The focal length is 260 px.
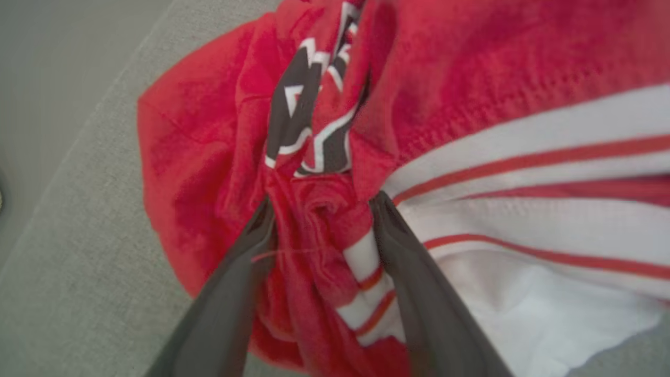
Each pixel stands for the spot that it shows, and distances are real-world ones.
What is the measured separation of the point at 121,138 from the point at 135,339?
0.104 metres

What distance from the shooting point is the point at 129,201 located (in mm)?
134

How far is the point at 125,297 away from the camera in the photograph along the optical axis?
5.00 inches

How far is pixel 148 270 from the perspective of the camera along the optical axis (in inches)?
5.05

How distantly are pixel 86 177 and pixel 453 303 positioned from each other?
7.19 inches

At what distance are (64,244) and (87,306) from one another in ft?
0.119

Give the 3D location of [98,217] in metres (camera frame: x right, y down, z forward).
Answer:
(-0.127, 0.019, 0.134)

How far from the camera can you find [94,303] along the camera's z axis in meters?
0.127

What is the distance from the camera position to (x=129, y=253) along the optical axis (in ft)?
0.427

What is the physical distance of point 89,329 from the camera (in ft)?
0.409

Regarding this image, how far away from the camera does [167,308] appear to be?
125mm

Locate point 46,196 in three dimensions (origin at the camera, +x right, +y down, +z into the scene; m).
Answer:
(-0.160, 0.008, 0.135)

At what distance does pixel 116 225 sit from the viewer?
0.133m

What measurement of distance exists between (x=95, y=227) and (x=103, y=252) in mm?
15

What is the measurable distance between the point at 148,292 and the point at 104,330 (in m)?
0.030

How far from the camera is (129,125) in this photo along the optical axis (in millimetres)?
136

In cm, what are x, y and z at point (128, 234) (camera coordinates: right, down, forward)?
(-10.8, 2.8, 13.2)
